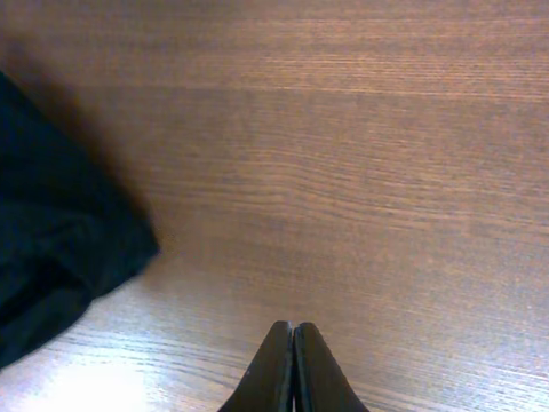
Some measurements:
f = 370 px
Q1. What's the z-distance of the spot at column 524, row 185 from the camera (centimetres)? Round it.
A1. 27 centimetres

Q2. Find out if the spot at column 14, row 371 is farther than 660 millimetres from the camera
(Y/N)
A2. N

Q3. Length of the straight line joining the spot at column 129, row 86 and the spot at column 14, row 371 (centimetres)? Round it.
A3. 32 centimetres

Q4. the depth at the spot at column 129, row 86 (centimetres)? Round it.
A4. 36 centimetres

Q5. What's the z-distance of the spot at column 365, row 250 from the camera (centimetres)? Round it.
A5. 30 centimetres

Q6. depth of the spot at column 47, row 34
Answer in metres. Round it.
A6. 0.39 metres

